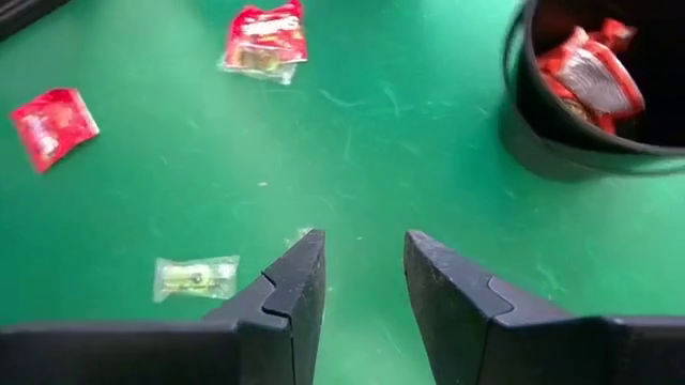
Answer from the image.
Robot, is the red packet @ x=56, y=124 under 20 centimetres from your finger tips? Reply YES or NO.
NO
